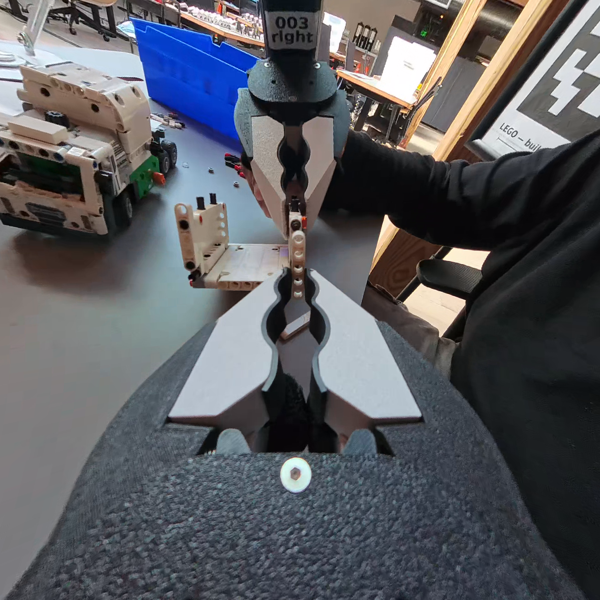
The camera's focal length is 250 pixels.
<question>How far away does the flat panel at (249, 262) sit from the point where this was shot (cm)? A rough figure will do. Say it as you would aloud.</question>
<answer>nineteen centimetres</answer>
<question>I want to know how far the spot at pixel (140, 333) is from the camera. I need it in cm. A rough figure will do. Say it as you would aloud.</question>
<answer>eighteen centimetres</answer>
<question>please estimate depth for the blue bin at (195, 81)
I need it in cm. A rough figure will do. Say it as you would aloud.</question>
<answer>forty-three centimetres</answer>
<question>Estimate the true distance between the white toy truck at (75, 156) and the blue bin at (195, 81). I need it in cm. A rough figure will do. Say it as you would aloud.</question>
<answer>thirty-eight centimetres</answer>
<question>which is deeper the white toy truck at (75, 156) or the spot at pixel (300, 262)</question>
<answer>the white toy truck at (75, 156)</answer>
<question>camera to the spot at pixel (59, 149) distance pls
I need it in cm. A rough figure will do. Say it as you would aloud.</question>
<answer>seventeen centimetres</answer>
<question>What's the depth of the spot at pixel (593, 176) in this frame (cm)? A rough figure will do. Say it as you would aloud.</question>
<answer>twenty-seven centimetres</answer>
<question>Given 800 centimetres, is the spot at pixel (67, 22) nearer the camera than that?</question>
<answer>yes</answer>
